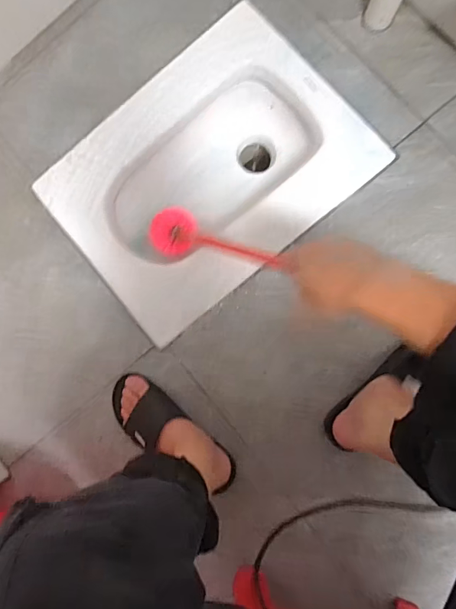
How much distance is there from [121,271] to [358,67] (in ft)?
1.855

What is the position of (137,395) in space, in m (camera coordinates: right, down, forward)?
(-0.160, 0.158, 0.692)

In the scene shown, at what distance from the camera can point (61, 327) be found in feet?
2.367

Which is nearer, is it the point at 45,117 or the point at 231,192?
the point at 45,117

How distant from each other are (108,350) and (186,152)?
0.433 m

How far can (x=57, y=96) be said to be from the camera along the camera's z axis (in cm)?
74.0

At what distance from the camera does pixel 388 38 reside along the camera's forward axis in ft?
2.408

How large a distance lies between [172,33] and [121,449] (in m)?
0.792

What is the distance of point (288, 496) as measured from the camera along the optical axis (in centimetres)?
70.9

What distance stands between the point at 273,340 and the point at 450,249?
338 mm

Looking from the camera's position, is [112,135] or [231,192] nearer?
[112,135]

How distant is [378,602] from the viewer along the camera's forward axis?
69.1 cm

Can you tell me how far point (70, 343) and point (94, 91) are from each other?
49.8 centimetres

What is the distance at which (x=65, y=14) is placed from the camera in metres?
0.746

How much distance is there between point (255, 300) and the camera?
0.724m

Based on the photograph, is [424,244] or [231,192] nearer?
[424,244]

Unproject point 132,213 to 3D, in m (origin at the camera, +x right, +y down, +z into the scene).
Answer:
(-0.201, -0.187, 0.804)

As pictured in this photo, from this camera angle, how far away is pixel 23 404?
0.715 meters

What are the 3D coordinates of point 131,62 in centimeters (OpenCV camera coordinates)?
(-19.4, -48.1, 76.5)

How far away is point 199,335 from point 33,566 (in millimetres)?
472

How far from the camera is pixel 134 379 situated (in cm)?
70.0
